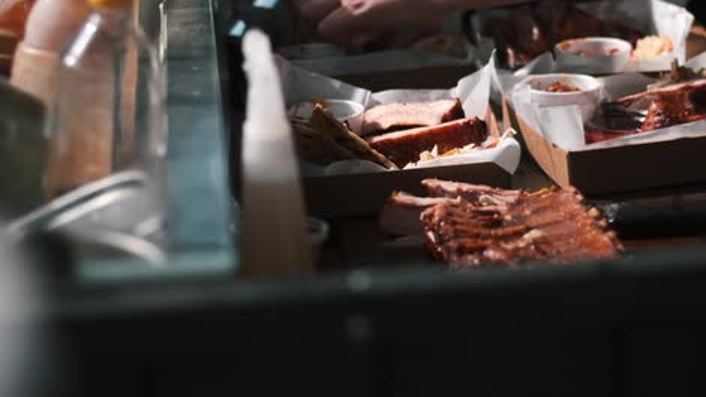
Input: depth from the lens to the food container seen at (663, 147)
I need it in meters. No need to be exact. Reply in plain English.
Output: Relative to the camera, the food container seen at (663, 147) sits at a depth of 1.5 m.
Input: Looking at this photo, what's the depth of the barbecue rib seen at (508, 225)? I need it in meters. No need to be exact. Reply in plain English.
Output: The estimated depth of the barbecue rib seen at (508, 225) from the camera is 1.3 m.
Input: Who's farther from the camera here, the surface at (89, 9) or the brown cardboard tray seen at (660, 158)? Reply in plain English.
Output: Ranking the surface at (89, 9) and the brown cardboard tray seen at (660, 158) by depth, the farther comes out as the brown cardboard tray seen at (660, 158).
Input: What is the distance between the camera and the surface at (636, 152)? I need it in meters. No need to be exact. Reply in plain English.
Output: The surface at (636, 152) has a depth from the camera of 1.4 m.
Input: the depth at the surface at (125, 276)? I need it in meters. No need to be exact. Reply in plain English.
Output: Seen from the camera, the surface at (125, 276) lies at a depth of 0.9 m.
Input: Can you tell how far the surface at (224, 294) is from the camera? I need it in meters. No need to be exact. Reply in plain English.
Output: The photo places the surface at (224, 294) at a depth of 0.9 m.
